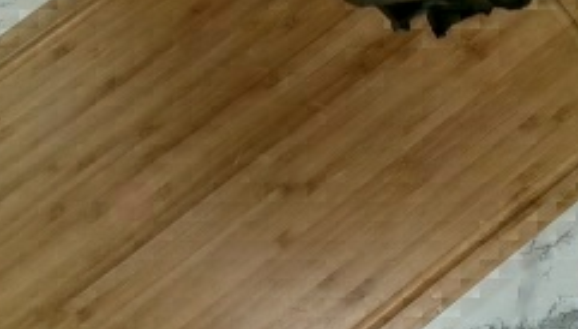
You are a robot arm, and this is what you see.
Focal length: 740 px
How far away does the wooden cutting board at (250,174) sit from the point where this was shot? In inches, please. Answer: 17.2 in from the camera.
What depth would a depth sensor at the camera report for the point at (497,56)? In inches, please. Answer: Depth: 17.6 in.
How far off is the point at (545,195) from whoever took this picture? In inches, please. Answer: 17.1 in, roughly.
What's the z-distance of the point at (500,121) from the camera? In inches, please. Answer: That's 17.3 in.
